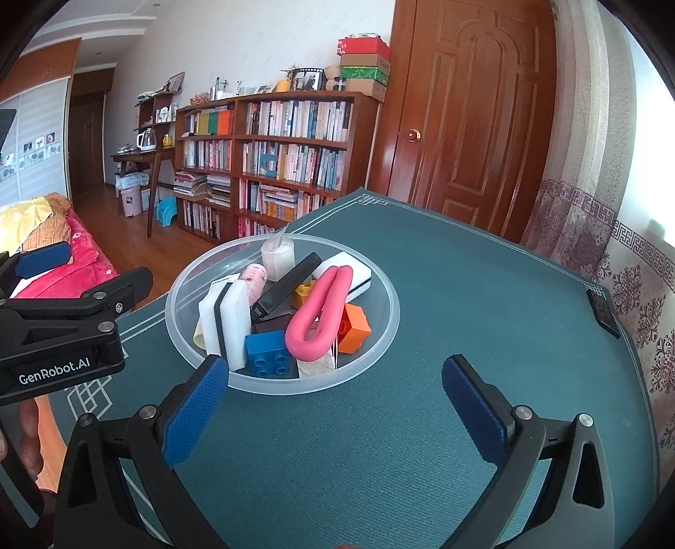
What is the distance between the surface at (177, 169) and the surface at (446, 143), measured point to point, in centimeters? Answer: I get 198.3 cm.
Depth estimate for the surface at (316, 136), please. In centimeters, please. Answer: 117.7 cm.
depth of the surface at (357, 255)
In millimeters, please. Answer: 305 mm or so.
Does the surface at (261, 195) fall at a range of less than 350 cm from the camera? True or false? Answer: True
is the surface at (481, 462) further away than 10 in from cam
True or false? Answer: False
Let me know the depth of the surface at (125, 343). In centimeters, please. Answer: It's roughly 18.7 cm from the lens.
